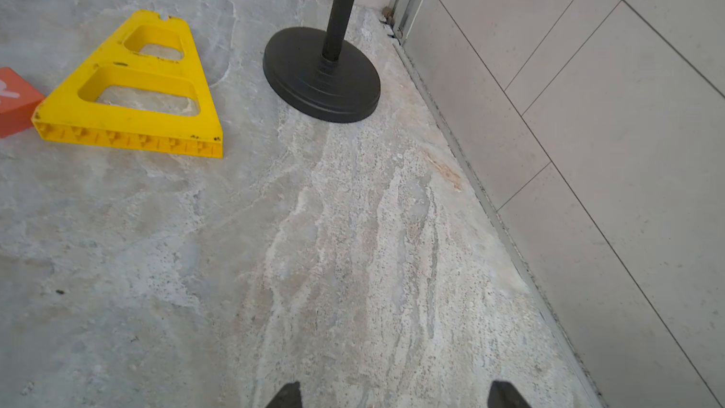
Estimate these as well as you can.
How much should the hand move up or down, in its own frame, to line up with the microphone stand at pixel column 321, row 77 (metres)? 0.056 up
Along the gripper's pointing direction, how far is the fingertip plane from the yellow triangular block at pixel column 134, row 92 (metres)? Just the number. 0.194
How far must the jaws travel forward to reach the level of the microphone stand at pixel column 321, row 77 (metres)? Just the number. 0.288
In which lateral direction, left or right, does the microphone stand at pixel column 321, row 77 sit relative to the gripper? left
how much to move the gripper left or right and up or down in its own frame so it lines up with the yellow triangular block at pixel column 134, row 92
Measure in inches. 7.9 left; 2.2 up
